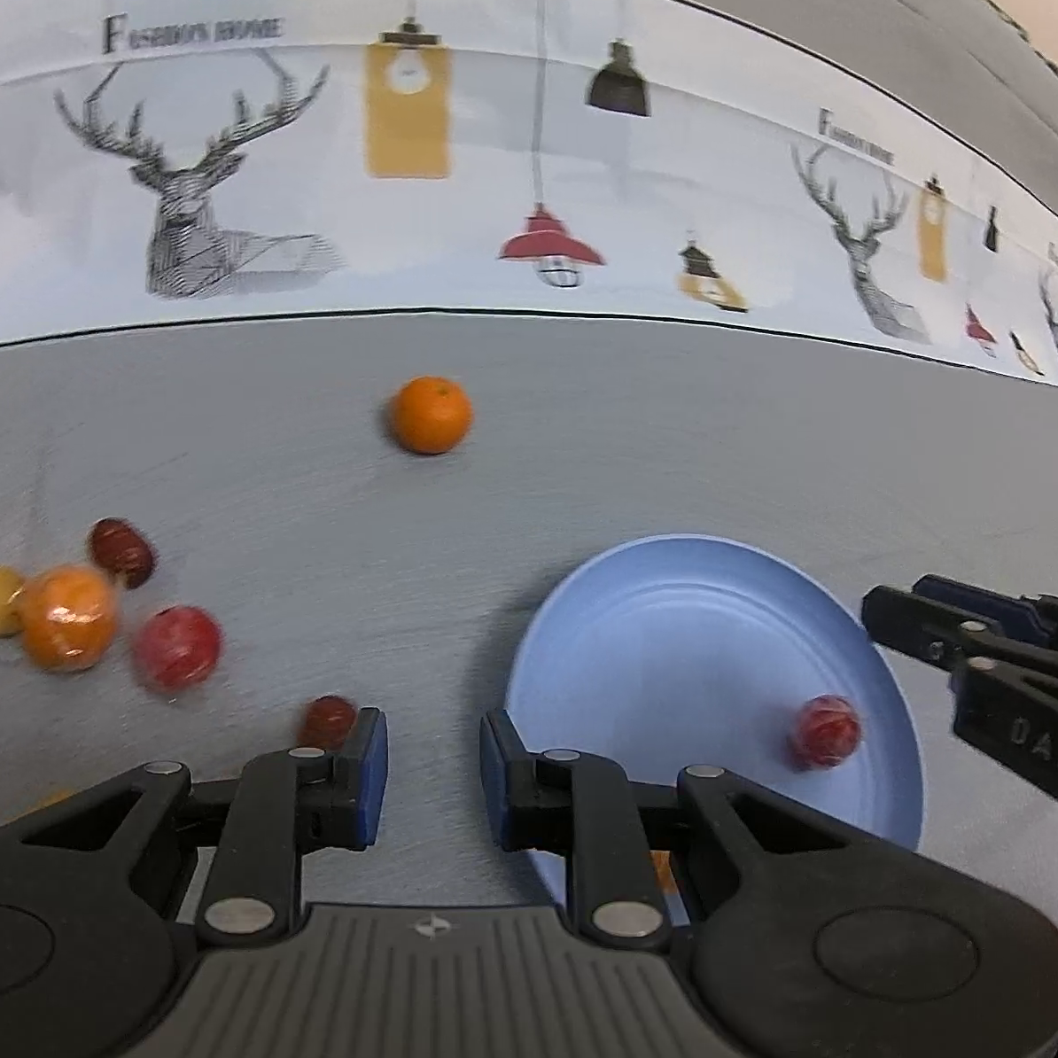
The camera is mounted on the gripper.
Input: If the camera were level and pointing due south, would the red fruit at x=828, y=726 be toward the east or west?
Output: west
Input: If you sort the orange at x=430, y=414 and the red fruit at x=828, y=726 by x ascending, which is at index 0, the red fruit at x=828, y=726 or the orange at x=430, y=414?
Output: the orange
